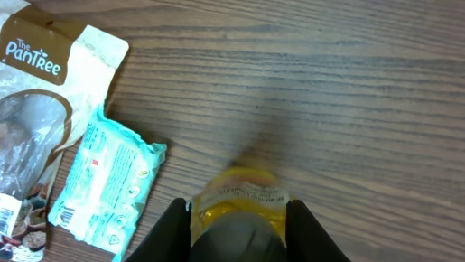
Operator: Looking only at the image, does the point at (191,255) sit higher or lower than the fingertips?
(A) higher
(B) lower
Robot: B
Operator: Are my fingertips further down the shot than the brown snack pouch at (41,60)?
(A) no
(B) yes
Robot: B
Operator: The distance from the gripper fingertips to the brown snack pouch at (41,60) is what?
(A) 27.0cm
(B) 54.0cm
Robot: A
